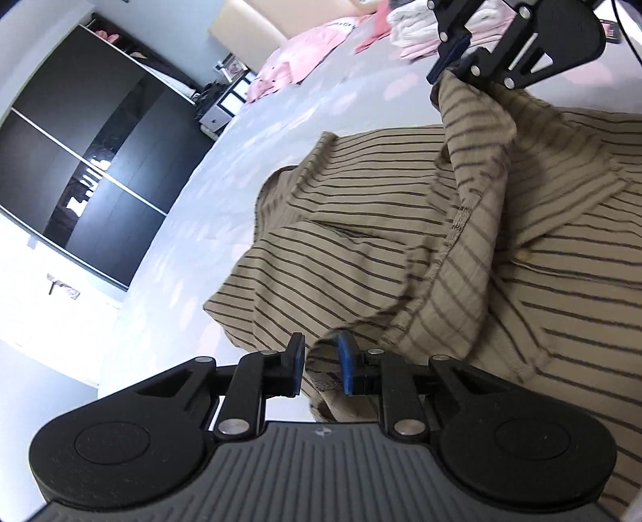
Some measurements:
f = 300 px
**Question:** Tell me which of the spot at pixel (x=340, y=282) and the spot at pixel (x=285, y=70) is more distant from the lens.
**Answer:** The spot at pixel (x=285, y=70)

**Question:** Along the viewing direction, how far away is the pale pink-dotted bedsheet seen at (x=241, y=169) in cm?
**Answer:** 76.7 cm

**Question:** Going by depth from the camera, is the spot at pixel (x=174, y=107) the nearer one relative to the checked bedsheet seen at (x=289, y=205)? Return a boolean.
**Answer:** No checked bedsheet in view

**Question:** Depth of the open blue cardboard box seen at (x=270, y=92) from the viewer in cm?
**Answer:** Not in the image

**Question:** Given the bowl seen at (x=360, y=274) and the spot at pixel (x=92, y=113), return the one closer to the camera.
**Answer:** No bowl in view

